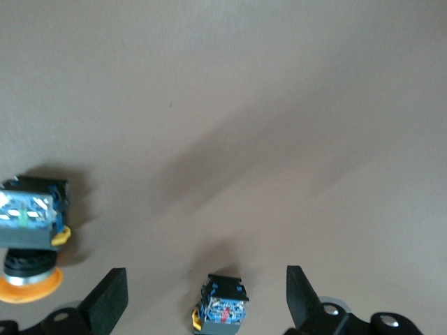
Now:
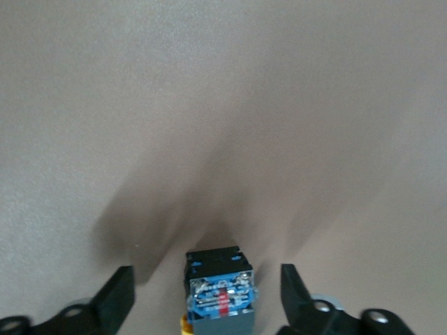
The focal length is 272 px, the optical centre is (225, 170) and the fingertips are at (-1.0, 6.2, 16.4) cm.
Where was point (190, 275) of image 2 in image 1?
[211, 293]
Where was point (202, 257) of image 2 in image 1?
[218, 282]
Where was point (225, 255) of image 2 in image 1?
[232, 284]
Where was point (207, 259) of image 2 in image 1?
[221, 285]
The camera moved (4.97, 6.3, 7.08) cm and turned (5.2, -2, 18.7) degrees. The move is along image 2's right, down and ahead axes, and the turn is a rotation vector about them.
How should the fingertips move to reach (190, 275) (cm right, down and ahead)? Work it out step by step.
Match in image 1: (211, 293)
Lens distortion: small
Corrected for the turn = (211, 293) rotated by (-5.2, 2, -18.7) degrees = (266, 320)
Parallax in x = 266 - 190 = 76 px
Pixels from centre = 266 - 225 = 41 px
Depth = (focal length * move right - pixels from centre * move ahead) / parallax = (272 * 4.97 - 41 * 7.08) / 76 = (1351.84 - 290.28) / 76 = 1061.56 / 76 = 14.0 cm
Right of the camera = (x - centre x) * depth / focal length = (190 - 225) * 14.0 / 272 = -1.8 cm
Down from the camera = (y - centre y) * depth / focal length = (275 - 170) * 14.0 / 272 = 5.4 cm
From the fingertips = (right, down, depth) - fingertips = (-1.8, 5.4, 14.0) - (-1.0, 6.2, 16.4) = (-0.8, -0.8, -2.4) cm
Would the fingertips close on that exact spot? maybe
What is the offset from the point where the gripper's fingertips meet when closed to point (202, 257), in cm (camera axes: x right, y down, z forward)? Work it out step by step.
Match in image 1: (218, 282)
Lens distortion: small
Corrected for the turn = (218, 282) rotated by (-5.2, 2, -18.7) degrees = (269, 306)
Parallax in x = 269 - 202 = 67 px
Pixels from centre = 269 - 225 = 44 px
Depth = (focal length * move right - pixels from centre * move ahead) / parallax = (272 * 4.97 - 44 * 7.08) / 67 = (1351.84 - 311.52) / 67 = 1040.32 / 67 = 15.5 cm
Right of the camera = (x - centre x) * depth / focal length = (202 - 225) * 15.5 / 272 = -1.3 cm
Down from the camera = (y - centre y) * depth / focal length = (257 - 170) * 15.5 / 272 = 5.0 cm
From the fingertips = (right, down, depth) - fingertips = (-1.3, 5.0, 15.5) - (-1.0, 6.2, 16.4) = (-0.3, -1.2, -0.9) cm
Would the fingertips close on that exact spot? maybe
